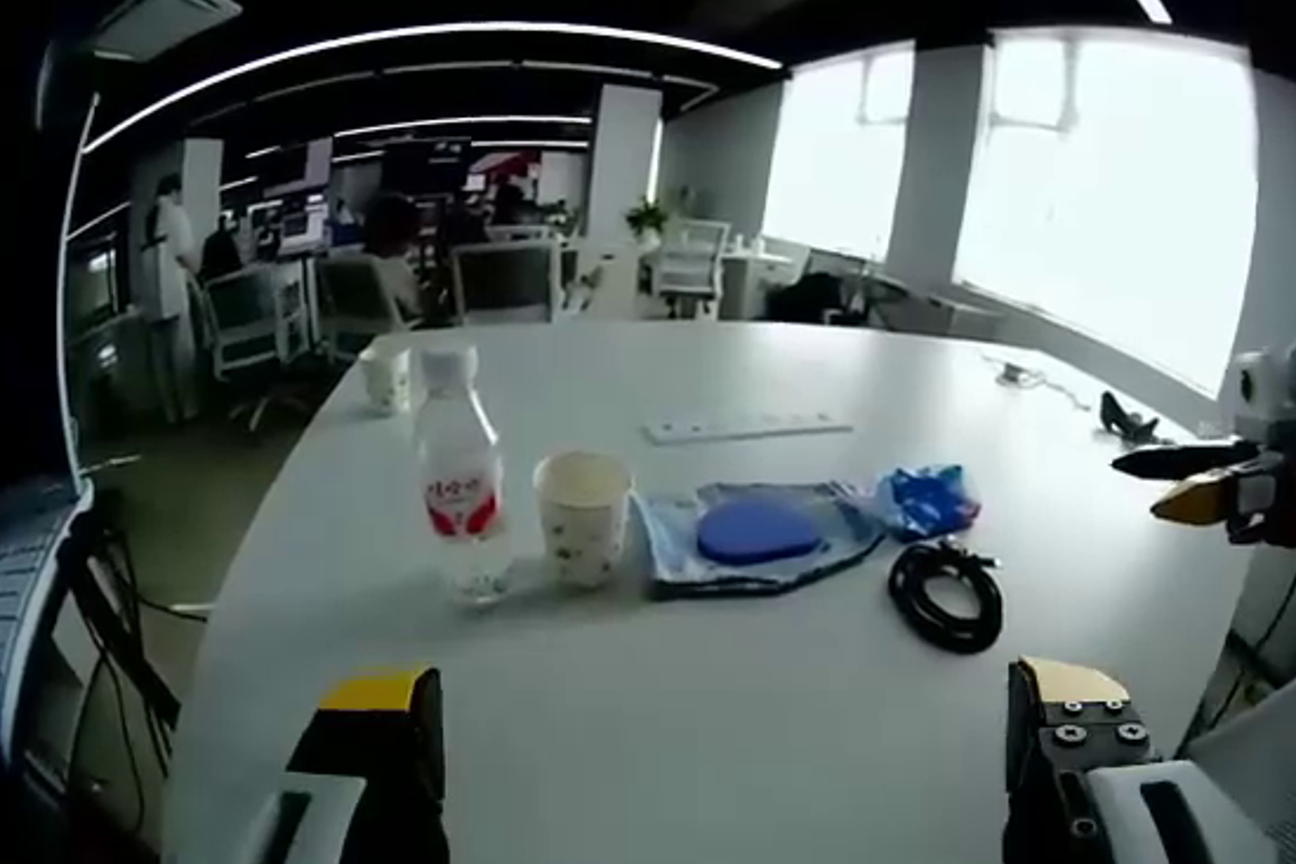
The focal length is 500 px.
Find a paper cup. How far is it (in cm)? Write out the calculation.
Pixel: (578, 486)
Opposite edges: (583, 453), (583, 587)
Size in the image = 587 - 453 = 134 px
Actual size ≈ 9.6 cm
Depth = focal length * actual size / size in the image = 500 * 9.6 / 134 = 35.8 cm
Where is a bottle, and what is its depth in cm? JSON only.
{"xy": [458, 455], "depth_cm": 25.9}
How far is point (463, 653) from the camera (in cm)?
27.3
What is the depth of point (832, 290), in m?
2.665
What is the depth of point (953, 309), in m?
2.200
